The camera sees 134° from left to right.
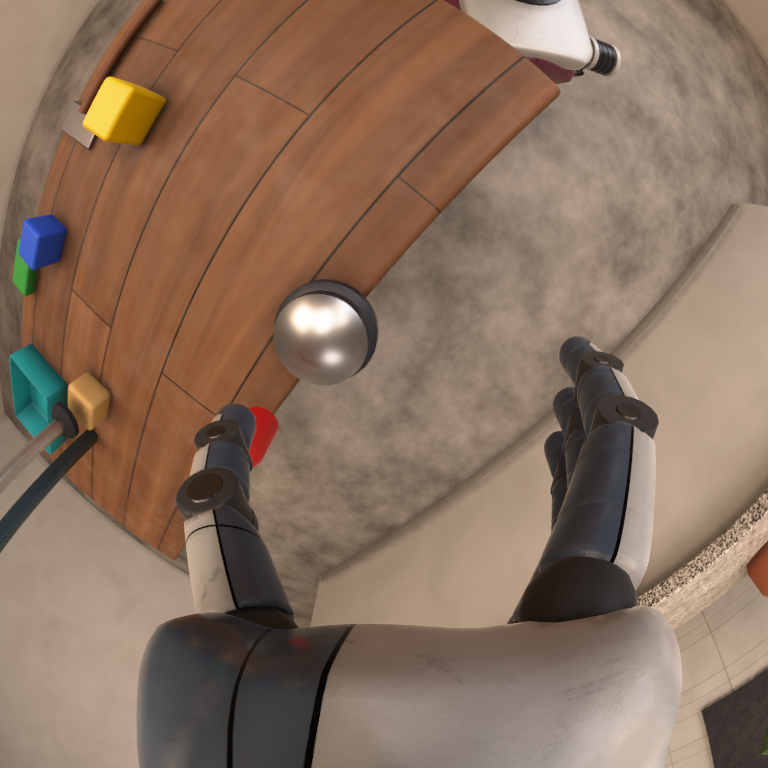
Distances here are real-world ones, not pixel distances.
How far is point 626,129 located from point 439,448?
62.63 inches

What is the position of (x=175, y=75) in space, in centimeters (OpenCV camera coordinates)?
(-21.7, -32.1, 18.1)

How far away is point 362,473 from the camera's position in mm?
1524

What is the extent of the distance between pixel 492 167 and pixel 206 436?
116.4cm

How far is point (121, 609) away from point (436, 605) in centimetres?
264.3

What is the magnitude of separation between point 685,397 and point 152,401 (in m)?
1.366

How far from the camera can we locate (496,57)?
0.580ft

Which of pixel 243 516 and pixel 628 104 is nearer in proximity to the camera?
pixel 243 516

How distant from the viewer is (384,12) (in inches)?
6.26

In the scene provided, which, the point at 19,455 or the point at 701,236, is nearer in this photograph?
the point at 19,455

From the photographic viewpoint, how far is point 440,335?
118.9 centimetres

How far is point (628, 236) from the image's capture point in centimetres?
93.8

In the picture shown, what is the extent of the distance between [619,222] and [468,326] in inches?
29.75

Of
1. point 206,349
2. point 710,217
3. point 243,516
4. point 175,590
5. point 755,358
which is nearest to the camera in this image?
point 243,516

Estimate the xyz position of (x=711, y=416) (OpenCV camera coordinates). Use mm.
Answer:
(995, 99, 639)

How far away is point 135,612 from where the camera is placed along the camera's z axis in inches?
67.50

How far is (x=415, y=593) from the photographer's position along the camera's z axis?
4.152 feet

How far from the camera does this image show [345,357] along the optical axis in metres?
0.279

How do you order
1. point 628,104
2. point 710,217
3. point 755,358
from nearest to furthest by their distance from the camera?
point 755,358 → point 628,104 → point 710,217

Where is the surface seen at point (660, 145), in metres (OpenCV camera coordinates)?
(1.115, -0.961, 0.726)

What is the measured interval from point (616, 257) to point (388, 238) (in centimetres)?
120.5

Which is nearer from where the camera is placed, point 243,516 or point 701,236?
point 243,516

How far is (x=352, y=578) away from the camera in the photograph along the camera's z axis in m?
1.733
